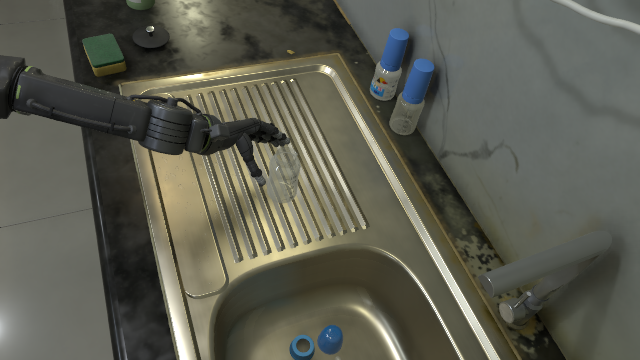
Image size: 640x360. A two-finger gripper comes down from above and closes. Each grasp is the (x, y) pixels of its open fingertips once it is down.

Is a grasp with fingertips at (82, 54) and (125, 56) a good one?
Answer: Yes

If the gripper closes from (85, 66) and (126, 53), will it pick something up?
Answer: Yes

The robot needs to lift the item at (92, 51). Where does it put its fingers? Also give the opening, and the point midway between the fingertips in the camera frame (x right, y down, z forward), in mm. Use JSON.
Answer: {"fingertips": [[84, 62], [125, 54]], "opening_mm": 87, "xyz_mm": [-462, -262, 1084]}

